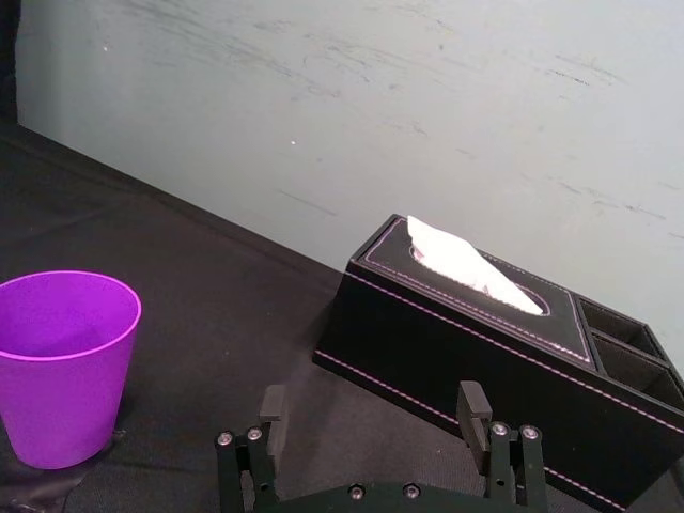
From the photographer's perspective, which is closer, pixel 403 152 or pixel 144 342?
pixel 144 342

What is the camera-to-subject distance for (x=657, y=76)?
0.50 metres

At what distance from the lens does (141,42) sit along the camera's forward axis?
721mm

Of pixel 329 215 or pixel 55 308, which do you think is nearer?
pixel 55 308

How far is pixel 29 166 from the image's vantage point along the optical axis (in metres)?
0.45

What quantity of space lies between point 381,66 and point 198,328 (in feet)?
1.55

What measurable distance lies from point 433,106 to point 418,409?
0.45m

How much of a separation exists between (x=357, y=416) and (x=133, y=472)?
0.14 metres

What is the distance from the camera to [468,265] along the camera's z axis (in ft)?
1.02

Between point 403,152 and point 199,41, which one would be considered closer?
point 403,152

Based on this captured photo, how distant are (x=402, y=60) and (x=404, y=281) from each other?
0.44 m

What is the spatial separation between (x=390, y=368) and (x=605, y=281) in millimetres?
461

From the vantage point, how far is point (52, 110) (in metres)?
0.84

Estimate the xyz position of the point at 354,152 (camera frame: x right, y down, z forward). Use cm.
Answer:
(1.3, -17.5, 66.4)

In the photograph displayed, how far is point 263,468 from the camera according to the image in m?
0.14

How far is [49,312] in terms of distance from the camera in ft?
0.69

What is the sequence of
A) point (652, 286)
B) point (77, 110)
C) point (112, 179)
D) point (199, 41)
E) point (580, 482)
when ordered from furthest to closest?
point (77, 110) → point (199, 41) → point (652, 286) → point (112, 179) → point (580, 482)

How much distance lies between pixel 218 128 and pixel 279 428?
0.67 m

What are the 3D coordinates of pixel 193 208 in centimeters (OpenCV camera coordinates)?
(-17.2, -6.1, 47.5)

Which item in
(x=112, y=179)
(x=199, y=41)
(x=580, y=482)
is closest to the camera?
(x=580, y=482)

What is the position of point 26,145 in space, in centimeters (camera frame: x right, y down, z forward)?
(-37.1, -13.6, 48.3)

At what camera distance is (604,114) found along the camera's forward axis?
0.54m

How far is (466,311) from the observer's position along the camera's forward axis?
273mm
